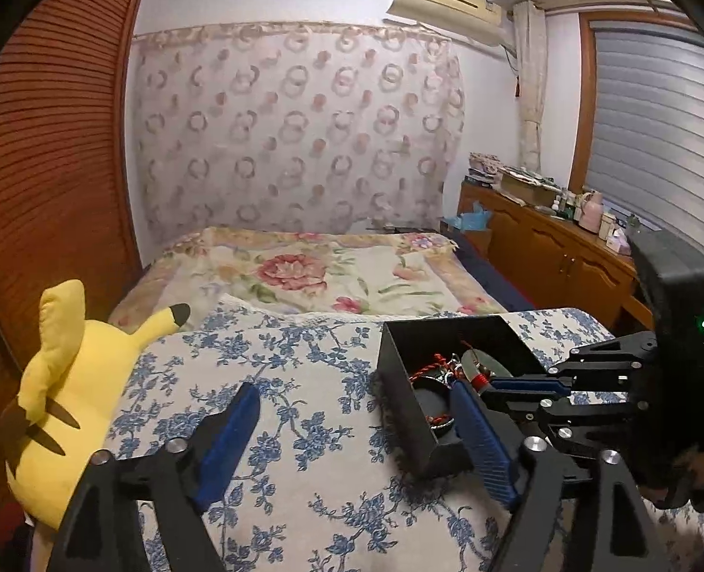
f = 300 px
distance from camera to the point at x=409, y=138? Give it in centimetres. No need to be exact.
188
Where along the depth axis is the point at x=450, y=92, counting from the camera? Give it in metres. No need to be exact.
1.74
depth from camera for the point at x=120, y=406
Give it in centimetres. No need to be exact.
20
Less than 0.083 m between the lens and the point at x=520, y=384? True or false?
false
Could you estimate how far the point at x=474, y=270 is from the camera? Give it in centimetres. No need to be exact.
119
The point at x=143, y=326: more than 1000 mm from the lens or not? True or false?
false
